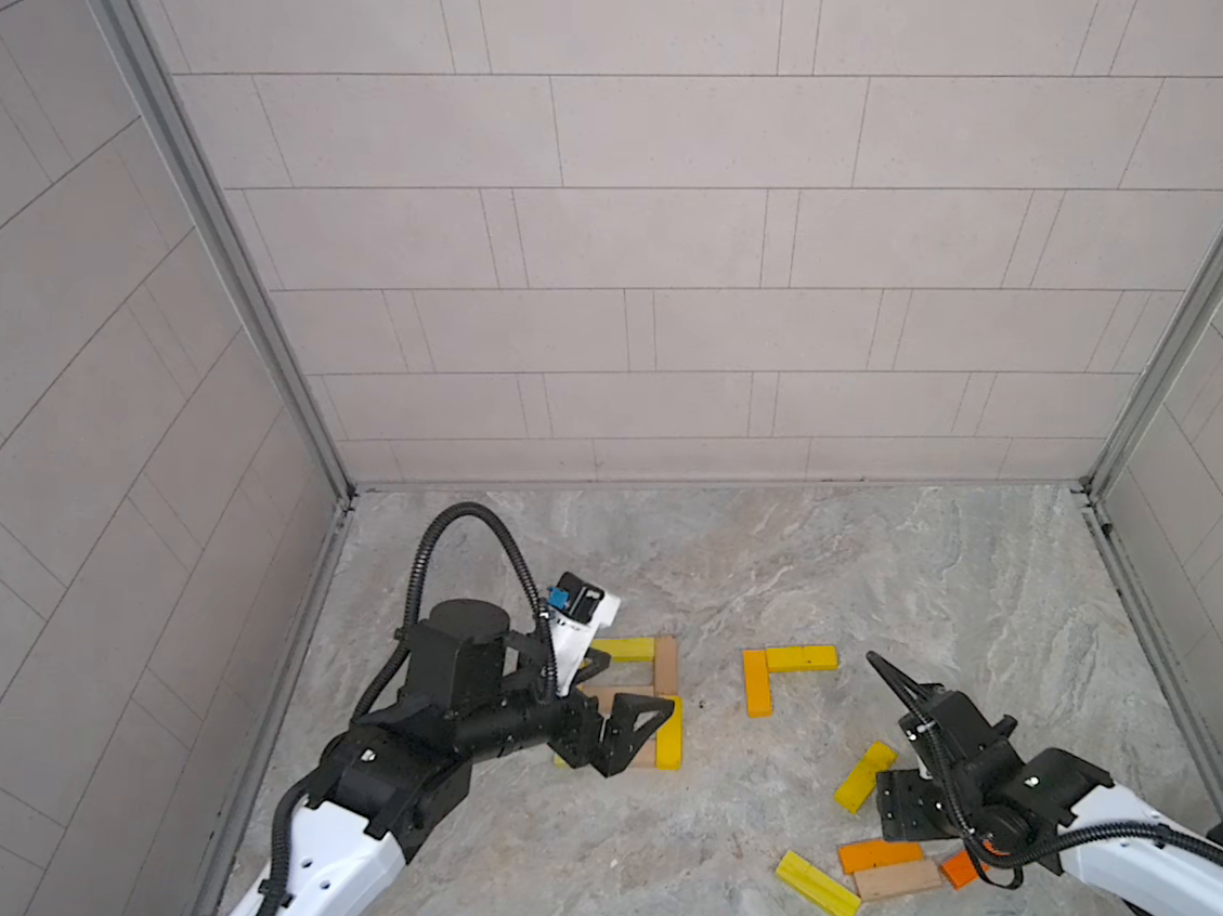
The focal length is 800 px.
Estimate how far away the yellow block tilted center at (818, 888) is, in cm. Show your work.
Edge pixels: (779, 862), (858, 913)
Physical size ≈ 9.3 cm
Size in pixels = √((858 − 779)² + (913 − 862)²) = 94 px
Distance = focal length × physical size ÷ size in pixels = 800 × 9.3 ÷ 94 = 79.1 cm
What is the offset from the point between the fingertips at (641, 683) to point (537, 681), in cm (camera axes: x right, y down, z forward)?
-7.8, -1.6, -8.6
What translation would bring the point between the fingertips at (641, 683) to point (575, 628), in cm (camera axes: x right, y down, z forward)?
-4.6, -5.9, -9.6
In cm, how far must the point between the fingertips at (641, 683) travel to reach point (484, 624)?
20.1
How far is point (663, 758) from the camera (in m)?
0.93
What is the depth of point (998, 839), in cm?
61.2
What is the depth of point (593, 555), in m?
1.14
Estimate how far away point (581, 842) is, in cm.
88.4
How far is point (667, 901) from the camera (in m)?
0.84
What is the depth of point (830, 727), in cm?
97.1
